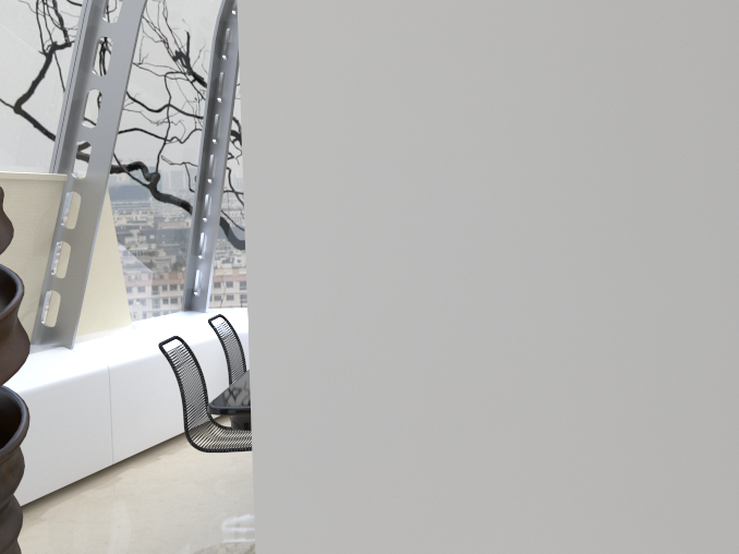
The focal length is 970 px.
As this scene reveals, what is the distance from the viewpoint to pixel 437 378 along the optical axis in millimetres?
273

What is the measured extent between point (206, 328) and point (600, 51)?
6.77 metres

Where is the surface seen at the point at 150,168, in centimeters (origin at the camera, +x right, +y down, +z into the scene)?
(-146, -72, 649)

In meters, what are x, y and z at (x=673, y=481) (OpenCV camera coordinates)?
(0.08, 0.05, 0.26)

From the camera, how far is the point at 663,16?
0.25 m

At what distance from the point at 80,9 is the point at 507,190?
5.52 metres

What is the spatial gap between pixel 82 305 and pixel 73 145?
108cm

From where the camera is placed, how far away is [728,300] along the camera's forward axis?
0.25 m

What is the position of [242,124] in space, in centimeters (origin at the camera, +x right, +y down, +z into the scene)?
(-4, -4, 28)

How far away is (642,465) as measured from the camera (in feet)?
0.85

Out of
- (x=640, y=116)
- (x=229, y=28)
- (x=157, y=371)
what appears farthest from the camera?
(x=229, y=28)

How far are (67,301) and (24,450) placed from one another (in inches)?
41.4

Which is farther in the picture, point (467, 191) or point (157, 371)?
point (157, 371)

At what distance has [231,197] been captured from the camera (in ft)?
23.9

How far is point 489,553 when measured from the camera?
10.7 inches

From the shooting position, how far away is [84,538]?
4.50 meters

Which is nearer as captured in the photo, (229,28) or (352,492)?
(352,492)

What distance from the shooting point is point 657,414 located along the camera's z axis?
26cm

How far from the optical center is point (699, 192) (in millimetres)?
250

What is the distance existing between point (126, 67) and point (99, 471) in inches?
91.6

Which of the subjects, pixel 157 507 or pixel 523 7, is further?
pixel 157 507

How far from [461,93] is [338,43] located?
0.13ft

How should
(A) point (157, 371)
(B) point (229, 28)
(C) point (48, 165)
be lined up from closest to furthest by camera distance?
(C) point (48, 165)
(A) point (157, 371)
(B) point (229, 28)
